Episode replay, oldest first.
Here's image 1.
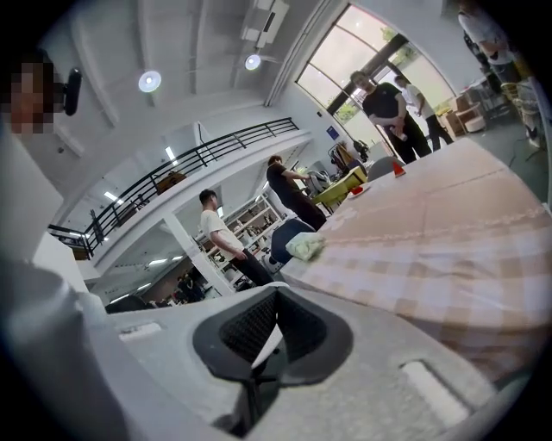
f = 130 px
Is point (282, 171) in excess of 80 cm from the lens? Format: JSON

{"result": true}

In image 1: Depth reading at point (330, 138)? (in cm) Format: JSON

{"result_cm": 373}

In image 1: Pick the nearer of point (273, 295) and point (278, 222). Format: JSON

{"result": "point (273, 295)"}

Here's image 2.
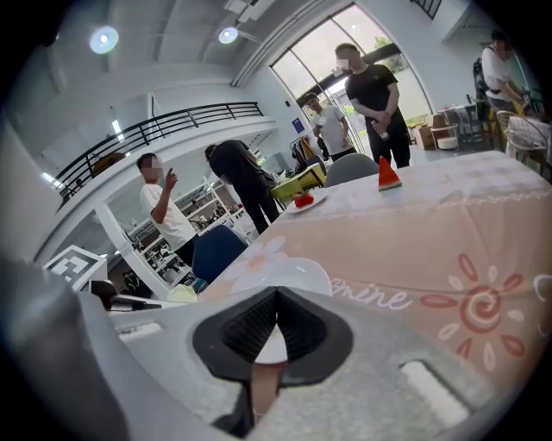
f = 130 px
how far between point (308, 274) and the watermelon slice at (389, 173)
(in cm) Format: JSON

{"result_cm": 26}

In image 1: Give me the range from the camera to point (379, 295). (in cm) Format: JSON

{"result_cm": 15}

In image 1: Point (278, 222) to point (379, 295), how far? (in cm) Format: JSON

{"result_cm": 305}

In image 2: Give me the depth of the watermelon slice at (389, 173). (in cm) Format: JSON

{"result_cm": 21}

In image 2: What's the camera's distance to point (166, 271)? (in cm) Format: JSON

{"result_cm": 203}

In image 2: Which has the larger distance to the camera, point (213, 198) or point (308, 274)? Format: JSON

{"result": "point (213, 198)"}

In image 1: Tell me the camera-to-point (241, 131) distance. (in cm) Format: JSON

{"result_cm": 347}

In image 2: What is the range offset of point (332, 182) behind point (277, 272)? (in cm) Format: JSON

{"result_cm": 44}

